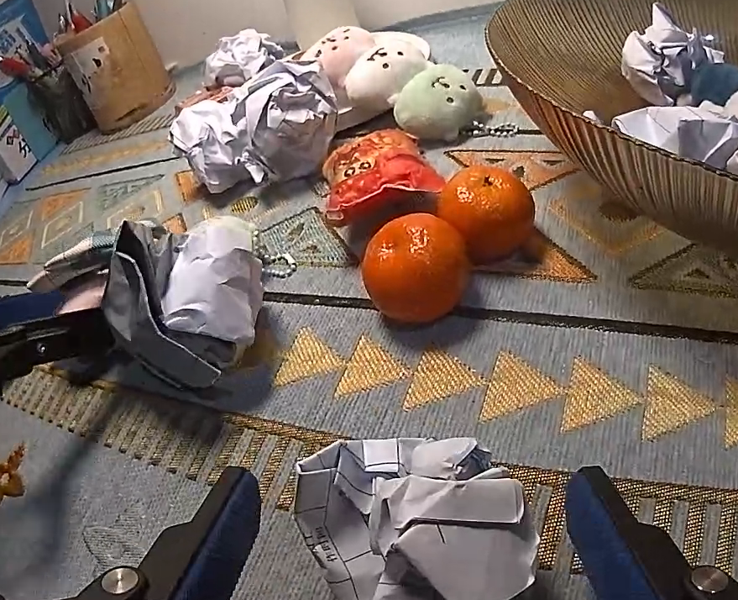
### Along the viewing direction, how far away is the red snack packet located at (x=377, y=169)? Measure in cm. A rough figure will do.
22

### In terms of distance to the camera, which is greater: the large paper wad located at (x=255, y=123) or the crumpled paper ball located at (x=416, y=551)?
large paper wad

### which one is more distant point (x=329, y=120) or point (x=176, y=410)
point (x=329, y=120)

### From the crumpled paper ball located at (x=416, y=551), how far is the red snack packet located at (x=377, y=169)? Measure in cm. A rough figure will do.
16

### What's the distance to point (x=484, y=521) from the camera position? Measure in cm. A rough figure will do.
10

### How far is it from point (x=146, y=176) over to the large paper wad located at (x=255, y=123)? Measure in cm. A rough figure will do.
17

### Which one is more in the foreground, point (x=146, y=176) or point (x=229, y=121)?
point (x=229, y=121)

